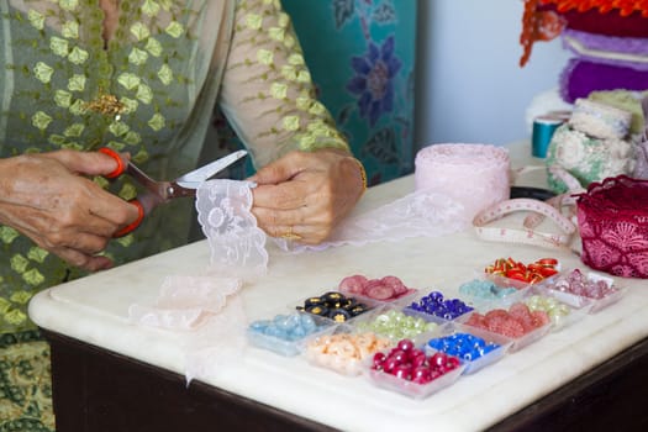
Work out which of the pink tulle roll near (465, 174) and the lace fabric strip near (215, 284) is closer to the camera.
The lace fabric strip sits closer.

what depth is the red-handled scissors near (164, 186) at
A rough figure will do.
It's 5 feet away.

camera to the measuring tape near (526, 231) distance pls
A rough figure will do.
The camera is 5 feet from the measuring tape near (526, 231).

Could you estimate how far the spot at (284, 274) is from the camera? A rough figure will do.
5 feet or so.

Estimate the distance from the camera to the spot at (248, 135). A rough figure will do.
Depth: 6 feet.

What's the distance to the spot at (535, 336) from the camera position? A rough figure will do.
Estimated at 5 feet.

